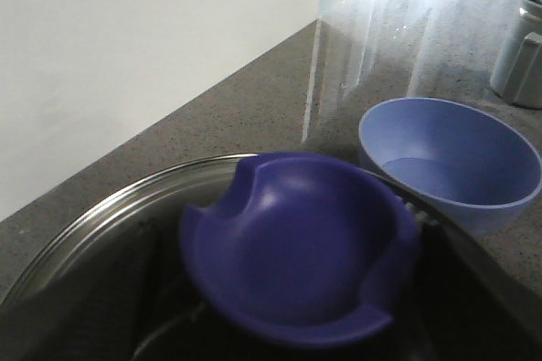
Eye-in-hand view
From the viewpoint of this photo, the light blue bowl at 468,164 is 17 in away.
To grasp the light blue bowl at 468,164, the jaws have to slide right.
